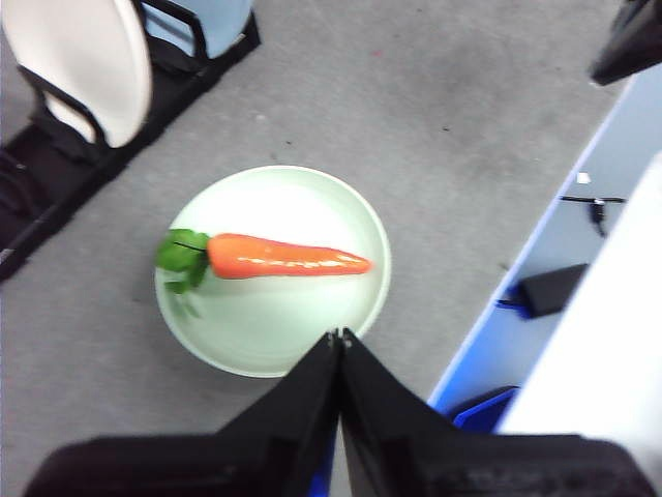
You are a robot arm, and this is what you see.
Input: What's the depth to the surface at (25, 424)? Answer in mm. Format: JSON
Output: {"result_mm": 397}
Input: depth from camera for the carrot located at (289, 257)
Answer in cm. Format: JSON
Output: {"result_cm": 40}
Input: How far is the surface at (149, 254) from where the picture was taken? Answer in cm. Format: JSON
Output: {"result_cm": 46}
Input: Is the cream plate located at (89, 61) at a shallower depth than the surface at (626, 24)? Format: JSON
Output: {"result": false}
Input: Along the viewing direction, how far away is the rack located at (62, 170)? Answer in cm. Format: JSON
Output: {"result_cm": 49}
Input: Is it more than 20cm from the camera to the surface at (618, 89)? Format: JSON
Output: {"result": true}
